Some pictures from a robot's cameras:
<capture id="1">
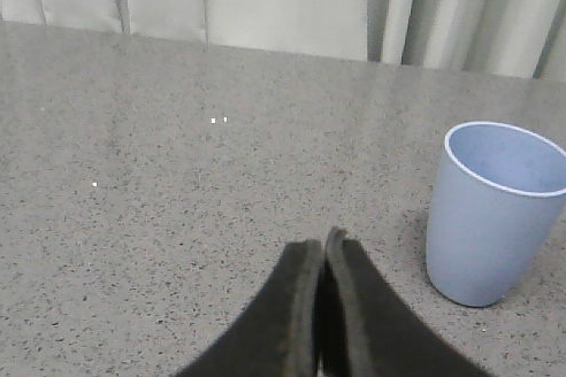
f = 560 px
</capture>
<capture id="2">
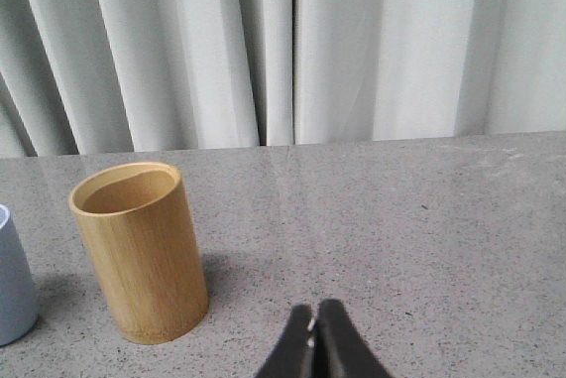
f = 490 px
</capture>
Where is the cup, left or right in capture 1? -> right
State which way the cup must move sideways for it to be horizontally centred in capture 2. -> right
